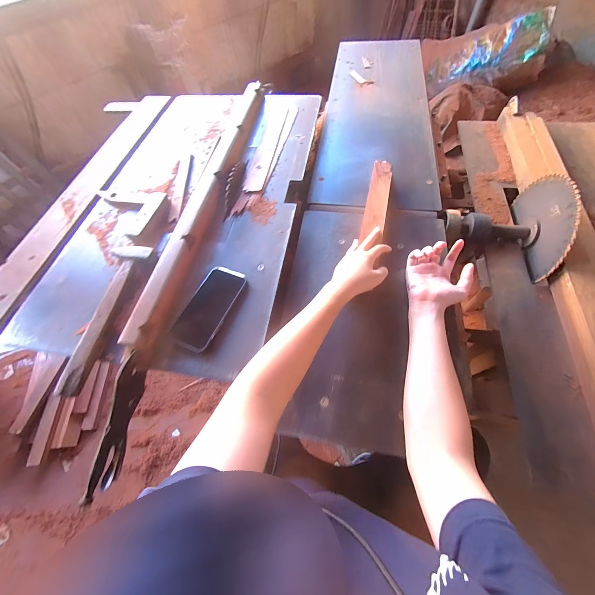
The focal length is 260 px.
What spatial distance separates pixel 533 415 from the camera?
459 millimetres

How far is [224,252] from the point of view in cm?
55.2

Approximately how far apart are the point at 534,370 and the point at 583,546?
0.754m

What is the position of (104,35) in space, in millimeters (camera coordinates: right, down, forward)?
(-1168, -1589, 1582)

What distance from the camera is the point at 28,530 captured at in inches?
39.09

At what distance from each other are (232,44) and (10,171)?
5.740 ft

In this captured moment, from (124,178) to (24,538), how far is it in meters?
1.388

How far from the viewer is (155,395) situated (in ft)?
3.873

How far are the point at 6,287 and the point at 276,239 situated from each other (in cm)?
58.7

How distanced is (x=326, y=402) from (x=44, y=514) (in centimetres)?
134.9

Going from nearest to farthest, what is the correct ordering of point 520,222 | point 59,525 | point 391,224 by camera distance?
point 391,224
point 520,222
point 59,525

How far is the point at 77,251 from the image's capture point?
582 mm

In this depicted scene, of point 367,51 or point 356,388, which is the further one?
point 367,51

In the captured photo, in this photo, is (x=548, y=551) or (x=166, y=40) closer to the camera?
(x=548, y=551)

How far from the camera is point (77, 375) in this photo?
0.419m

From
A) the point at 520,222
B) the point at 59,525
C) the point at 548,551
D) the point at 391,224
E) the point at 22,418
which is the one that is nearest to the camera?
the point at 391,224

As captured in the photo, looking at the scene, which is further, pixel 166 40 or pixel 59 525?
pixel 166 40

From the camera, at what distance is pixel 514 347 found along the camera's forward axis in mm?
512

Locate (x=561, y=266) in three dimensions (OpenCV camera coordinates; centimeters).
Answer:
(52.6, -6.2, 52.0)

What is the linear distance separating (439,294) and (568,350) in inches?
10.80

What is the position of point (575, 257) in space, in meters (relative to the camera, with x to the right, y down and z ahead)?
(0.545, -0.078, 0.512)

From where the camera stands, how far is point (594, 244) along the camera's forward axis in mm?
528

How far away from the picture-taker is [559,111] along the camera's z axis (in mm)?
1628
